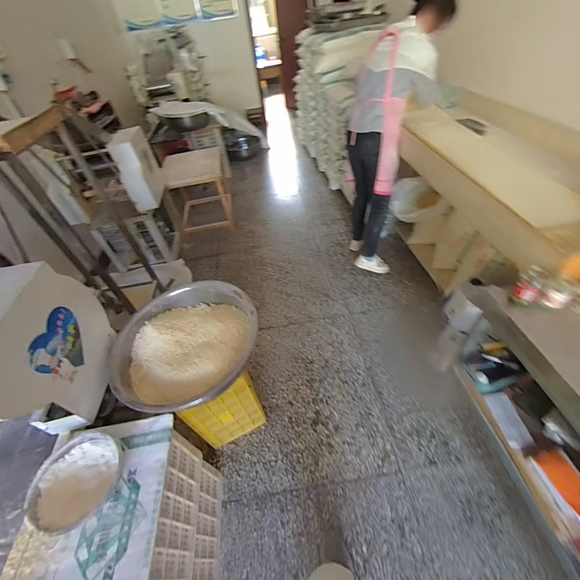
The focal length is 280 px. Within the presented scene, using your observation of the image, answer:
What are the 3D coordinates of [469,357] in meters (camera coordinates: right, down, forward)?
(0.709, 0.268, 1.119)

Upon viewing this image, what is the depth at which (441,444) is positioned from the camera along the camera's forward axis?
4.134ft

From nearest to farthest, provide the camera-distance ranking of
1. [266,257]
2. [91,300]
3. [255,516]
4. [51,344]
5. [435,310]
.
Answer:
1. [51,344]
2. [91,300]
3. [255,516]
4. [435,310]
5. [266,257]

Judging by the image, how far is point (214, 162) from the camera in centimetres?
254.8

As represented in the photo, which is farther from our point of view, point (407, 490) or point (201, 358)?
point (407, 490)

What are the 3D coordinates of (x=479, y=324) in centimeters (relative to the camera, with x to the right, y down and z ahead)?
(69.0, 12.6, 103.4)

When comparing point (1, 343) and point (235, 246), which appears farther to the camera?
point (235, 246)

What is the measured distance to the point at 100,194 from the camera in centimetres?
153.8

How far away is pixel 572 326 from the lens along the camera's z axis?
2.684 feet

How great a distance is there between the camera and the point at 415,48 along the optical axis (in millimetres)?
1473

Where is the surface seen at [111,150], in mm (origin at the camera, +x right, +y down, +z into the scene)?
(-1068, -839, 1701)

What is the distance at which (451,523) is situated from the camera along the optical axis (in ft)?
3.506

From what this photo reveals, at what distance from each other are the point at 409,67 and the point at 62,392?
2.083m

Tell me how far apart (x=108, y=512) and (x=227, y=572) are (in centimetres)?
58.8

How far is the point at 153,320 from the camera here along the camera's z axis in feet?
3.712

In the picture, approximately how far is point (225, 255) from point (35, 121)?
1490mm

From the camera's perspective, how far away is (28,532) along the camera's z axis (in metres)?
0.663

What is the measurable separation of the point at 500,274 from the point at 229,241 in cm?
203.1

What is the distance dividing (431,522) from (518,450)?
1.439 feet

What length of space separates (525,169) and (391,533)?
1755mm

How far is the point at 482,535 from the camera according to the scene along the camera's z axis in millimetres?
1037

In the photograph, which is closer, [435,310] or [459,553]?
[459,553]

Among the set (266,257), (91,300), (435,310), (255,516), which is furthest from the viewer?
(266,257)
